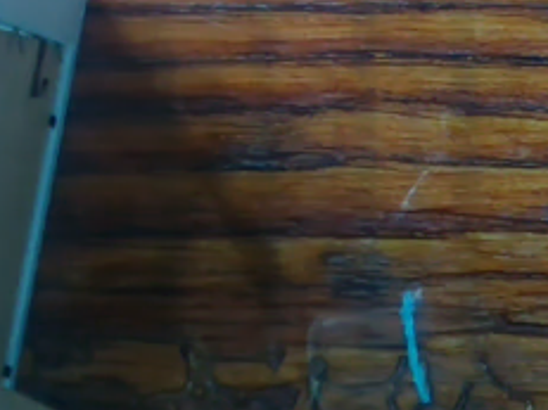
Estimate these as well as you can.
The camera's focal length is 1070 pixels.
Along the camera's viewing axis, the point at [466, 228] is 16.4 inches out.
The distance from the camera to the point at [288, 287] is 16.9 inches.
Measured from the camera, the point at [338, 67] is 16.5 inches away.
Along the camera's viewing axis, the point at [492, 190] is 16.3 inches out.
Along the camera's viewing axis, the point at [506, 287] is 16.3 inches out.
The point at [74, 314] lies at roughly 17.5 inches from the camera.
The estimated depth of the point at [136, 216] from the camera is 17.2 inches.
